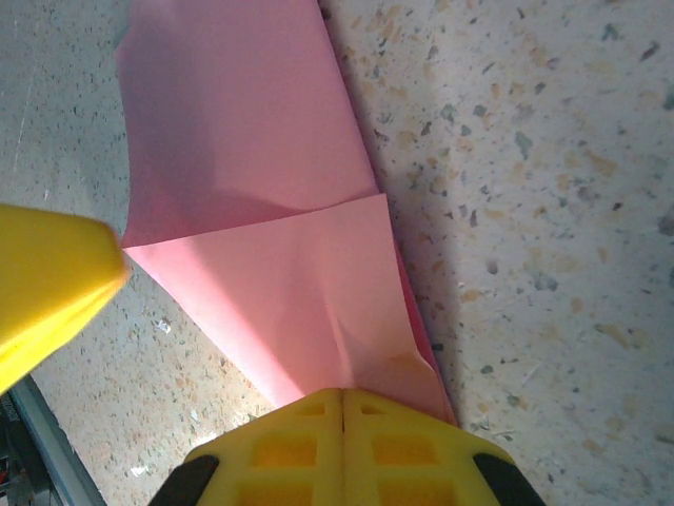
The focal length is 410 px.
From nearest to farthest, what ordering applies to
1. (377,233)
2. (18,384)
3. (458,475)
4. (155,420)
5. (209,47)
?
(458,475), (377,233), (209,47), (155,420), (18,384)

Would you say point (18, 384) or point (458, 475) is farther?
point (18, 384)

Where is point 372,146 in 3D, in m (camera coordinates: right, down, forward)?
(0.007, -0.024, 0.087)

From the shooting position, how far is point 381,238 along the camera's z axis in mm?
85

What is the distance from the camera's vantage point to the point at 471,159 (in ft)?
0.240

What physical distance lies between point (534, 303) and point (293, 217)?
0.185 ft

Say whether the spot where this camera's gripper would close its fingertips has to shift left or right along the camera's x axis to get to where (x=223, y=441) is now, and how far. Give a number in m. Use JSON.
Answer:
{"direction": "left", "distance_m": 0.021}

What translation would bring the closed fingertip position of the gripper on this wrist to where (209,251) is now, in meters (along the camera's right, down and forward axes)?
(-0.040, -0.036, 0.030)

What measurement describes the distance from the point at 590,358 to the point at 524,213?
0.97 inches

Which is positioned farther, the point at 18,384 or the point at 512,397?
the point at 18,384

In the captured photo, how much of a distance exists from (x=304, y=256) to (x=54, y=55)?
217 millimetres

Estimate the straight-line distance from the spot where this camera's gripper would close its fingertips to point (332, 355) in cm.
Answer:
1.2

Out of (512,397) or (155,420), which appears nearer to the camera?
(512,397)

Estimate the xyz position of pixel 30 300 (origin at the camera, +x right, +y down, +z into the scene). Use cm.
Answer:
(-6.0, 0.8, 7.9)

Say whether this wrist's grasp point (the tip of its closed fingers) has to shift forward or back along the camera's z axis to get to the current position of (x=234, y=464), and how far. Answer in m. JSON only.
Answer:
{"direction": "back", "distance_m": 0.031}

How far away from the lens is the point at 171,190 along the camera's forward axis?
5.63 inches

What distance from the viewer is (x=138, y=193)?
0.159 m

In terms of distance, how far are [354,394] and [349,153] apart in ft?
0.168

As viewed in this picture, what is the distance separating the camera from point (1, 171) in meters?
0.321

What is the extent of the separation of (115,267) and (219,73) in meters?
0.063

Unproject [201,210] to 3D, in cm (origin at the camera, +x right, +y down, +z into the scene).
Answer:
(-4.3, -1.5, 12.9)

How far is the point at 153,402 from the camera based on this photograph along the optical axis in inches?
6.53

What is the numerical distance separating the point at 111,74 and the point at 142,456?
16.4cm

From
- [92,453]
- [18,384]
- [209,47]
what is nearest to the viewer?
[209,47]

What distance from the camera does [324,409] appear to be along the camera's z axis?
3.16 inches

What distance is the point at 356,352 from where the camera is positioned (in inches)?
3.57

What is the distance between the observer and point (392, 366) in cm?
8.6
